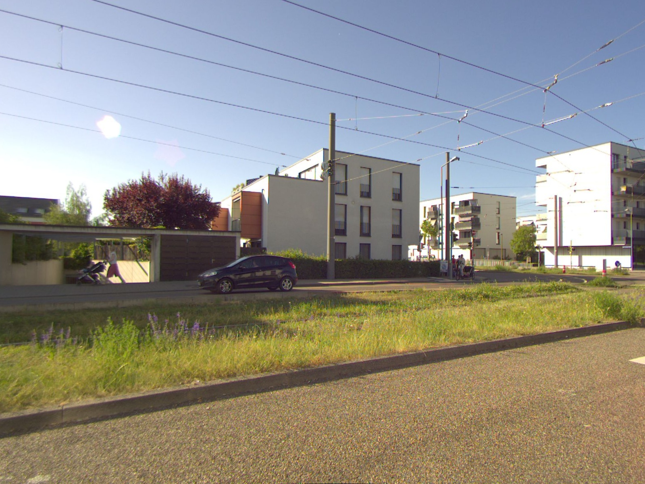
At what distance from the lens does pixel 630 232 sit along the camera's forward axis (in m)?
53.8

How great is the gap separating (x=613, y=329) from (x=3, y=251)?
2378 centimetres

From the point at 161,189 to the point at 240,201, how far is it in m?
5.53

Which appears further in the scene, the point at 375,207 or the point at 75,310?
the point at 375,207

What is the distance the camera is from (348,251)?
3020 centimetres

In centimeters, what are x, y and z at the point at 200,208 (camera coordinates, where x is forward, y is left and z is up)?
(2860, 867, 227)

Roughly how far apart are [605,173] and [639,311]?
176 feet

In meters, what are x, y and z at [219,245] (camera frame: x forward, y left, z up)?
(21.80, 5.56, -0.19)

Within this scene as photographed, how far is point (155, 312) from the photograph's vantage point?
9.31 meters

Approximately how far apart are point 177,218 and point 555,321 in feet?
80.2

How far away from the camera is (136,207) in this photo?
2758 centimetres

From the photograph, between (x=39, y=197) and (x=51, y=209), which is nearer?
(x=51, y=209)

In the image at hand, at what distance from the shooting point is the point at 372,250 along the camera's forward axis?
103ft

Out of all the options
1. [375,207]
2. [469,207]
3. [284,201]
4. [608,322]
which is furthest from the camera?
[469,207]

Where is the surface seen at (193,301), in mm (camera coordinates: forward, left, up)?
(11796, 3778, -1675)

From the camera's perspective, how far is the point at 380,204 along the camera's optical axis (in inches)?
1253

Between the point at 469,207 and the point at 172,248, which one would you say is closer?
the point at 172,248

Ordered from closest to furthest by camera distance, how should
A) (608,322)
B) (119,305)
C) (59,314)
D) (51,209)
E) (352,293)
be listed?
1. (608,322)
2. (59,314)
3. (119,305)
4. (352,293)
5. (51,209)

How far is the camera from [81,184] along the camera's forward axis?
54.5m

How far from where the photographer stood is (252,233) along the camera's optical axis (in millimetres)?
27739

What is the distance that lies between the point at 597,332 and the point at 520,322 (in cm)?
133

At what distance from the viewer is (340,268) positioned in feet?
83.9

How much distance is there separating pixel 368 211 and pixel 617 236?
131 ft
